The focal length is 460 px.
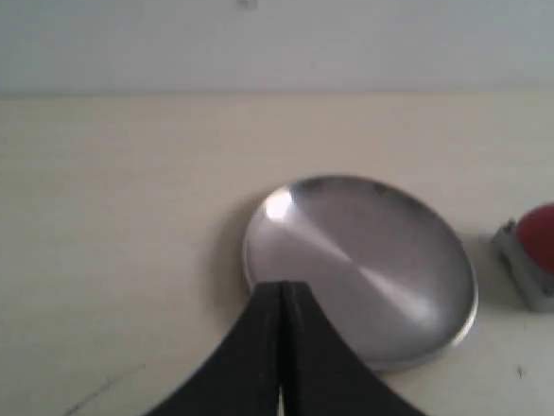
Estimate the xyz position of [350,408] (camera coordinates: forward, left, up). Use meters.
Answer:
(0.066, -0.010, -0.028)

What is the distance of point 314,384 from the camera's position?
0.07 m

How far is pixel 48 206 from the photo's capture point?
0.42 metres

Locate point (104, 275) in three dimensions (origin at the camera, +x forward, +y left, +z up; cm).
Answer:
(37.9, 13.9, -5.4)

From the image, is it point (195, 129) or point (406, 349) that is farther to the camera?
point (195, 129)

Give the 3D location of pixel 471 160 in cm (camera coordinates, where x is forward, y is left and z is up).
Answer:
(53.9, -22.5, 5.5)

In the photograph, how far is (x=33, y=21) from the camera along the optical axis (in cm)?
45.8

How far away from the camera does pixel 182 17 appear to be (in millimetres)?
484

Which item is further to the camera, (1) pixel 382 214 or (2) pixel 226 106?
(2) pixel 226 106

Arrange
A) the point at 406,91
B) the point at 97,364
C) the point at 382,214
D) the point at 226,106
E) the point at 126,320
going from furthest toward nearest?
the point at 406,91 → the point at 226,106 → the point at 382,214 → the point at 126,320 → the point at 97,364

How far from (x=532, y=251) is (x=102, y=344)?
348mm

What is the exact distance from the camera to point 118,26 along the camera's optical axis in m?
0.48

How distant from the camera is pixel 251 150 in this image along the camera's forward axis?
505mm

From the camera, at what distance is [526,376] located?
0.36m

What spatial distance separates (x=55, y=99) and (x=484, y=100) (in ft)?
1.78

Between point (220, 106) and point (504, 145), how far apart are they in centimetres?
34.7

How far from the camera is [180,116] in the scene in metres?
0.53

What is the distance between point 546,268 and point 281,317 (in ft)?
1.19

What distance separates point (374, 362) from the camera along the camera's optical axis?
1.120 ft

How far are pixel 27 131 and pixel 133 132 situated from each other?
0.342 feet

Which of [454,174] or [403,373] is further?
[454,174]

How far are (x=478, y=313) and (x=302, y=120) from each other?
0.28 meters

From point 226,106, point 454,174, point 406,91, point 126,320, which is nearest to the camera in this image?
point 126,320
